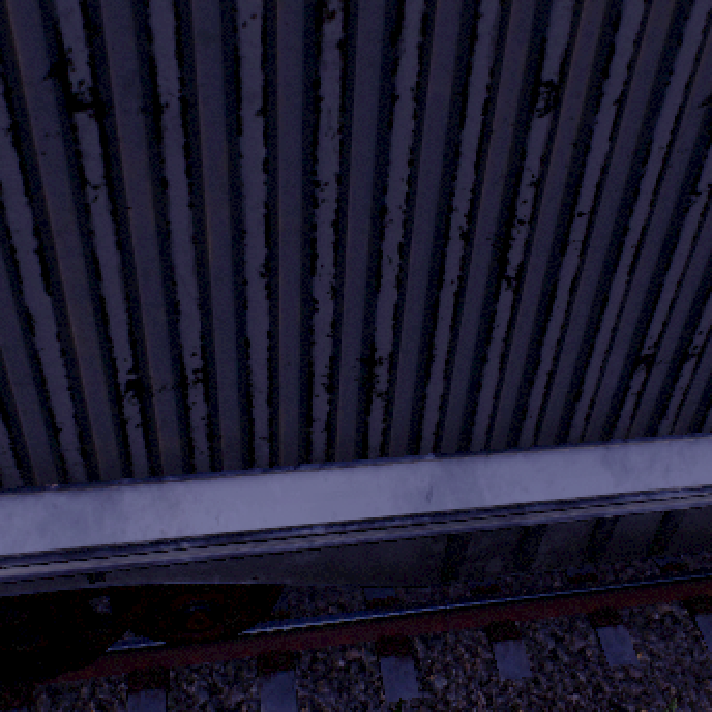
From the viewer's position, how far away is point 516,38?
2.46 meters

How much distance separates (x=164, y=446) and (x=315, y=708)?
2056 millimetres

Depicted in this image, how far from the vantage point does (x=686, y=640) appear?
179 inches

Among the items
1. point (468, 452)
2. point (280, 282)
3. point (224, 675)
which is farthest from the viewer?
point (224, 675)

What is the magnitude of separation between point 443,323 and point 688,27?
1505 mm

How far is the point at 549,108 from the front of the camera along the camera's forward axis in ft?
8.49

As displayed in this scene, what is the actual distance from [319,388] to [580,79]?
1700 mm

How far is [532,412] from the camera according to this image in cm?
342

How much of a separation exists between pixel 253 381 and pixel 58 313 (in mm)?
838

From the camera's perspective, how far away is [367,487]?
3.35m

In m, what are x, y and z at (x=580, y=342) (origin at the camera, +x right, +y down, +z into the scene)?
(1.13, -0.07, 3.27)

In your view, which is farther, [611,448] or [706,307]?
[611,448]

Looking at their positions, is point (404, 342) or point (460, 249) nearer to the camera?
point (460, 249)

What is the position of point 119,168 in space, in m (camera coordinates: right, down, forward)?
(-0.86, -0.68, 2.46)

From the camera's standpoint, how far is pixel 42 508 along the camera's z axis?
121 inches

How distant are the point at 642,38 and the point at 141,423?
2.63 meters

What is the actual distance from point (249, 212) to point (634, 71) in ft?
5.31

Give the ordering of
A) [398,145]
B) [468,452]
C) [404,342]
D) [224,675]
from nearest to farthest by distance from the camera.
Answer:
[398,145] → [404,342] → [468,452] → [224,675]

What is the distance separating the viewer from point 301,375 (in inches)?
121

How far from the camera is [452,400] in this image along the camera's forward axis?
10.9ft

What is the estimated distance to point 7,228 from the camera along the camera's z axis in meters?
2.49

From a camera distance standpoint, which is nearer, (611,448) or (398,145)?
(398,145)

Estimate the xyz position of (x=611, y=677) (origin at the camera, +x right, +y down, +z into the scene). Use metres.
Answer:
(1.71, 2.15, 4.31)
